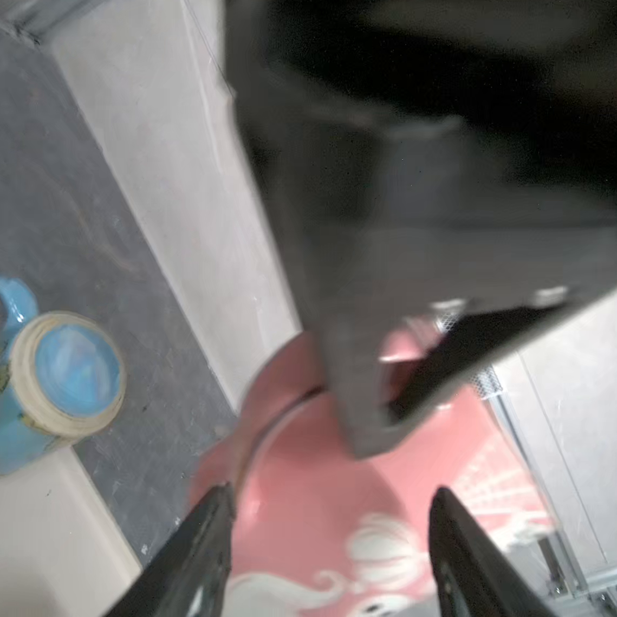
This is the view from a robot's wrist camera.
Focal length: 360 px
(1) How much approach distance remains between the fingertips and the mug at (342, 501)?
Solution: 13 millimeters
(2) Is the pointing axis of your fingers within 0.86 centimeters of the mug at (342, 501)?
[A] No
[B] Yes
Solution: [A] No
